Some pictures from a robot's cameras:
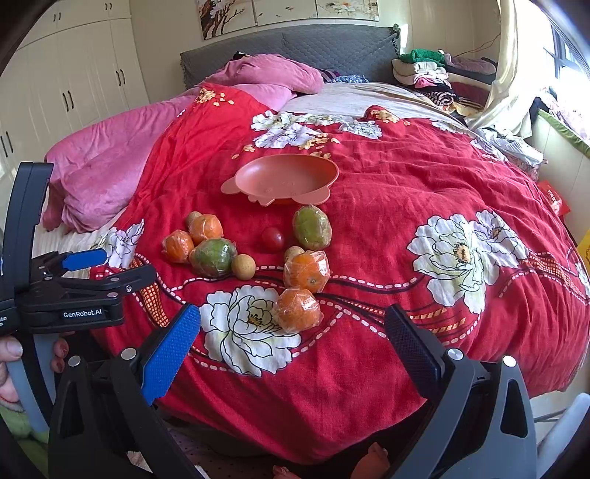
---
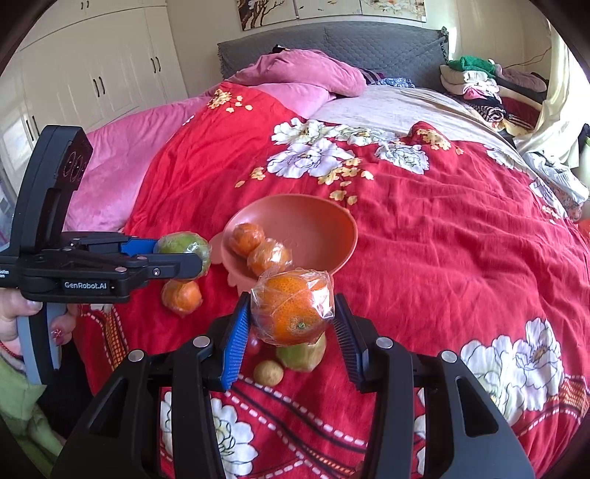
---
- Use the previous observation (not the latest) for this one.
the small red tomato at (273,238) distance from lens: 24.7 cm
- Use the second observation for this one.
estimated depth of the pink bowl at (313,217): 26.6 cm
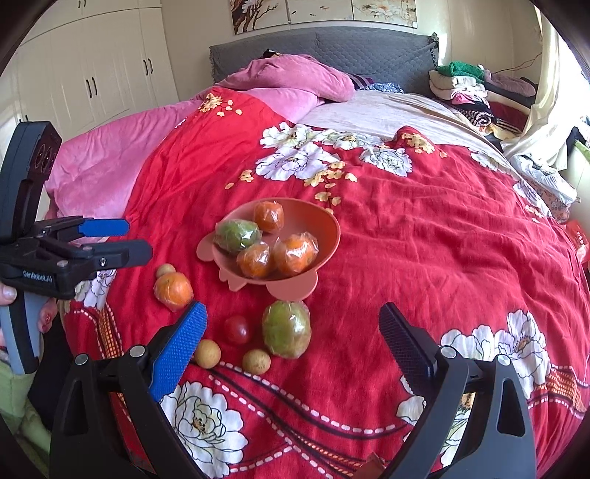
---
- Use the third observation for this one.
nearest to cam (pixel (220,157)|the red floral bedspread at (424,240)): The red floral bedspread at (424,240)
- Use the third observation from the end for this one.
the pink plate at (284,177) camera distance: 35.1 cm
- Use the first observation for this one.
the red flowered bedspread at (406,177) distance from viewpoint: 31.6 cm
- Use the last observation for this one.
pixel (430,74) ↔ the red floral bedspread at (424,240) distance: 196.6 cm
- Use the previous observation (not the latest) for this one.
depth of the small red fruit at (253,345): 17.4 cm
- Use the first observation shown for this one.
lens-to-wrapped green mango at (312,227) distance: 23.4 cm
